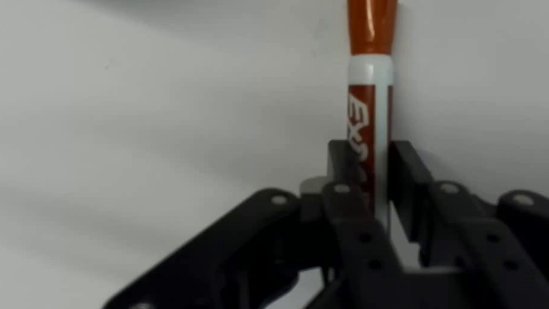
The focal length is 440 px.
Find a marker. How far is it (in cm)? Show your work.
Location: (371, 2)
Opposite edges: (348, 102), (391, 104)
Size in the image = √((391 - 348)² + (104 - 102)²) = 43 px
Physical size ≈ 1.6 cm
Depth = focal length × physical size / size in the image = 440 × 1.6 / 43 = 16.4 cm
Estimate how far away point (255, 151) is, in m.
0.191
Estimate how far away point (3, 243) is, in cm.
21.1
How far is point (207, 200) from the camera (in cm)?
19.9
